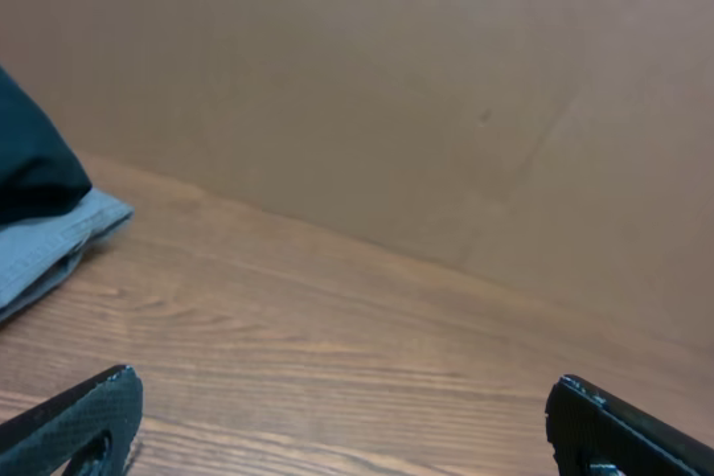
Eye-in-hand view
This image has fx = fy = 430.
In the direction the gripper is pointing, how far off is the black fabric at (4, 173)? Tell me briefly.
187 millimetres ahead.
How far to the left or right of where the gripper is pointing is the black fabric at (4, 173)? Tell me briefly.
Best guess: 215 millimetres to the left.
